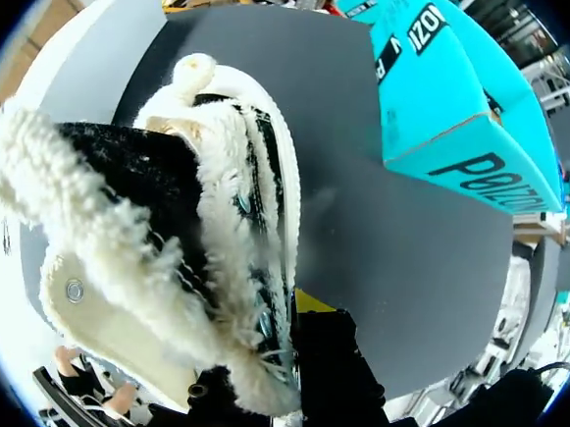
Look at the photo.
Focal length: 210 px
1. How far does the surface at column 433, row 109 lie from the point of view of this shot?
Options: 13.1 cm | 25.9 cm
13.1 cm
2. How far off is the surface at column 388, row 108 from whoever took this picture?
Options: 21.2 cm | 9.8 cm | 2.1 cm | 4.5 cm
21.2 cm
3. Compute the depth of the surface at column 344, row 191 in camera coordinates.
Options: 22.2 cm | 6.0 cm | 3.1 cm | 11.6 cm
22.2 cm
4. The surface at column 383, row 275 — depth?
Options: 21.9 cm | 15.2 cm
21.9 cm
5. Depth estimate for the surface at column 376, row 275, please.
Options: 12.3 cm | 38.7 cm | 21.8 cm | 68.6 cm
21.8 cm
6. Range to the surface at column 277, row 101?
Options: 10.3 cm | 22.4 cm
22.4 cm
